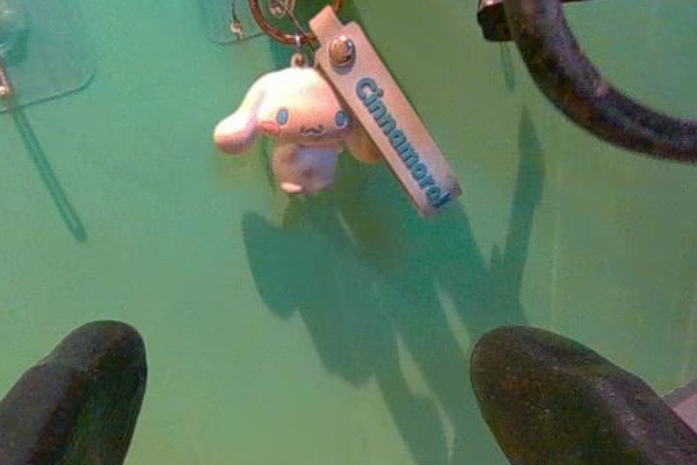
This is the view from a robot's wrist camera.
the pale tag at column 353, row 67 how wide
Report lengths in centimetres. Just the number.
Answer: 1.5
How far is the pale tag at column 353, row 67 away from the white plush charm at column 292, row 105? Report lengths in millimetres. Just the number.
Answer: 24
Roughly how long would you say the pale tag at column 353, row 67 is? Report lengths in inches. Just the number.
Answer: 2.8
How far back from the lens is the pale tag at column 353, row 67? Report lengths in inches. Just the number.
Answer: 6.1
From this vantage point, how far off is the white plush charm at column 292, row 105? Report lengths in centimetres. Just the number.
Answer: 17.2
